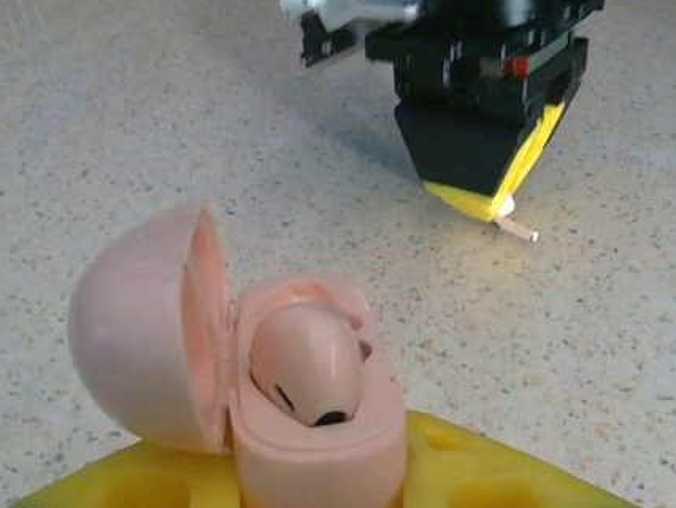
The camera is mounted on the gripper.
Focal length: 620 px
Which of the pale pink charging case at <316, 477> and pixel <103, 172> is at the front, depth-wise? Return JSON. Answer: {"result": "pale pink charging case at <316, 477>"}
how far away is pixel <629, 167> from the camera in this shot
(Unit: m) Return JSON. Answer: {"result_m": 0.348}
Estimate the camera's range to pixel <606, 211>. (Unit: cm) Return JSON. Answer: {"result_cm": 32.2}
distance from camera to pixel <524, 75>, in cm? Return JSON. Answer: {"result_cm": 22.9}
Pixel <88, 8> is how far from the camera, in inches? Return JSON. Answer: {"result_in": 20.6}
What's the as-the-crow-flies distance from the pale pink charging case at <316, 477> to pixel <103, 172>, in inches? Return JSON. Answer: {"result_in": 12.8}
